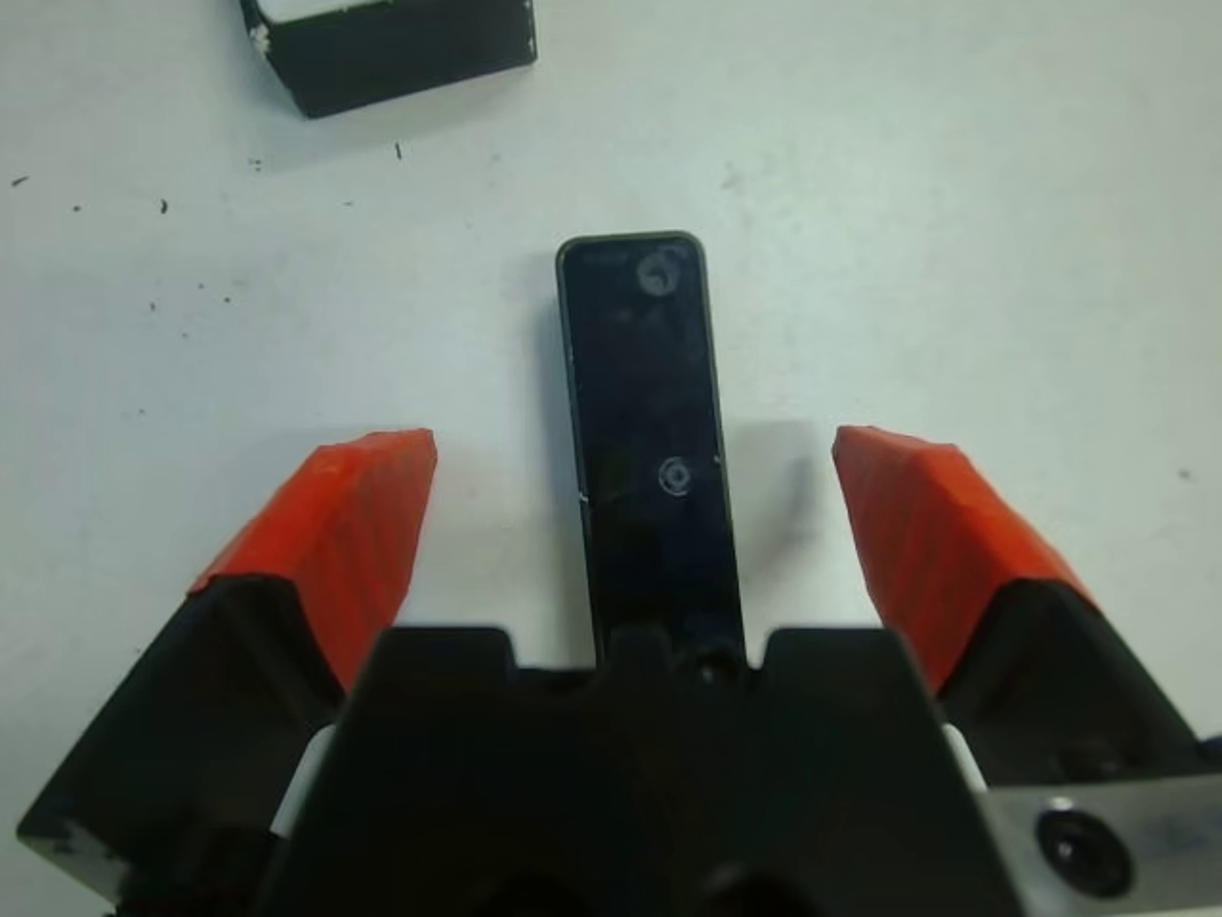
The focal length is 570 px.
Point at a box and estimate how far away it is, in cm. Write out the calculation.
Pixel: (392, 46)
Opposite edges: (264, 59), (537, 59)
Size in pixels = 537 - 264 = 273 px
True size: about 5.0 cm
Depth = focal length * true size / size in pixels = 570 * 5.0 / 273 = 10.4 cm
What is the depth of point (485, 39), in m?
0.11
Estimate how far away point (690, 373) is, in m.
0.11
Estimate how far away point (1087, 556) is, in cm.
13.0
